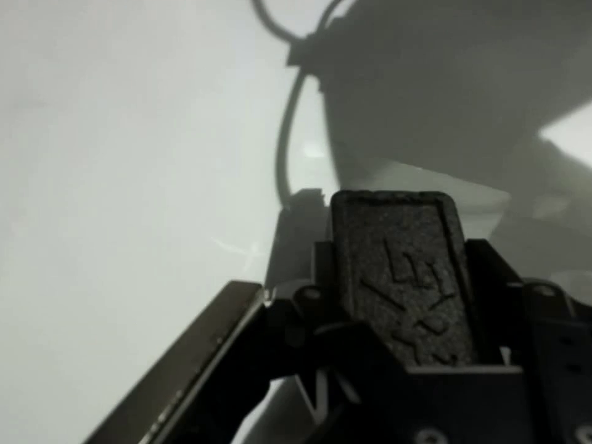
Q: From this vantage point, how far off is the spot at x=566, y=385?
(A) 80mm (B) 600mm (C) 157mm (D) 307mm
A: A
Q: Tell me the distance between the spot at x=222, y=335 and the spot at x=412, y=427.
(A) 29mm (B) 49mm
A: B
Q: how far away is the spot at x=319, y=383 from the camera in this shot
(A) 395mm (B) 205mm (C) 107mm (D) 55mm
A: C
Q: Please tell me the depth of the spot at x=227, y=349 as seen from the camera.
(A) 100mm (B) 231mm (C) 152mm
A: A
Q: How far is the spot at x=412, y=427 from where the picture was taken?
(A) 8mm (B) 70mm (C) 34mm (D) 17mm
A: B
